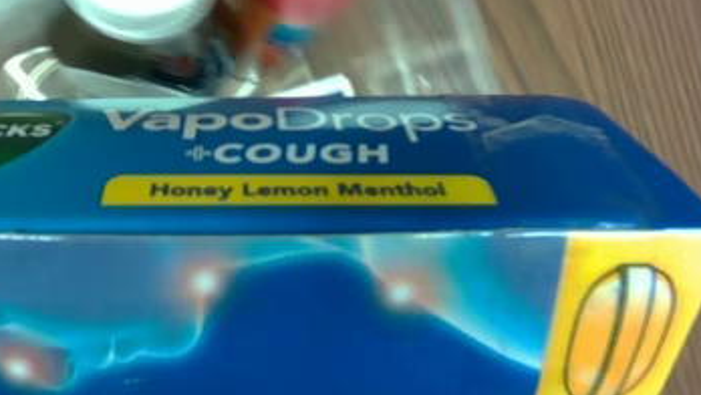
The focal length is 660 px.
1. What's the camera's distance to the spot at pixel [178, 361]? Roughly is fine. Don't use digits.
fifty-four millimetres
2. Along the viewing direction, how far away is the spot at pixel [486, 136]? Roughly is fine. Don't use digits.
sixty-nine millimetres
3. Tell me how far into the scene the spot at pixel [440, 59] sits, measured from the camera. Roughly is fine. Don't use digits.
two hundred fifty-nine millimetres
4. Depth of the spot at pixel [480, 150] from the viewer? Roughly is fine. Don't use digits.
sixty-six millimetres
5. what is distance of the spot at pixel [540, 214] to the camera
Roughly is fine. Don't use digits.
fifty-seven millimetres
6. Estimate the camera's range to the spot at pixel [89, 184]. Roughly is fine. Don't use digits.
fifty-four millimetres
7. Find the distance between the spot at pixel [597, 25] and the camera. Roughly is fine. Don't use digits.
two hundred seventy-eight millimetres
